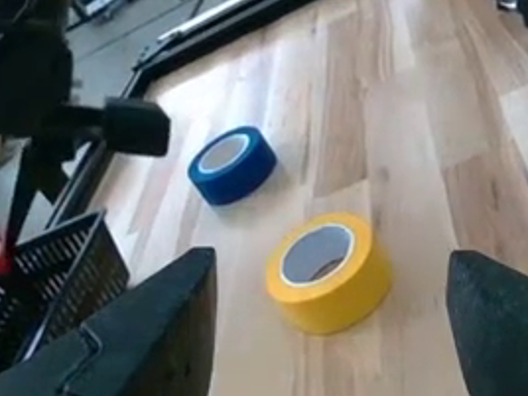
Question: closer to camera: the blue tape roll at (231, 166) or the yellow tape roll at (328, 272)?
Answer: yellow tape roll

Question: How wide does the blue tape roll at (231, 166) measure? Use inches. Number only.
Answer: 2.4

Question: open gripper how much for the yellow tape roll at (328, 272)? Use inches. Number only.
Answer: 2.2

